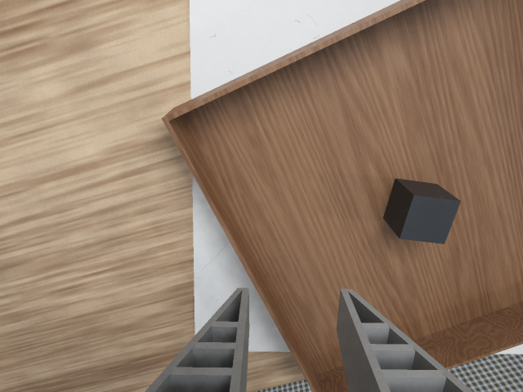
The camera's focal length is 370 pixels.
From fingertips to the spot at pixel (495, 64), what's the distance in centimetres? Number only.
20.7
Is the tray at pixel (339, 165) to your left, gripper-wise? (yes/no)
no
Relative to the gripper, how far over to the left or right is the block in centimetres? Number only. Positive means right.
8.7
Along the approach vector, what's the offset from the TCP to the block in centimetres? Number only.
10.7
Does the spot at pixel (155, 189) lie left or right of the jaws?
left
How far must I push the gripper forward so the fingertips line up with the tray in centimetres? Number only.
13.5
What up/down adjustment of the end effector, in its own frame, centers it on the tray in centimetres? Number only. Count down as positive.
-1.0
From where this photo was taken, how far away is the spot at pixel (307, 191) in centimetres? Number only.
25.6
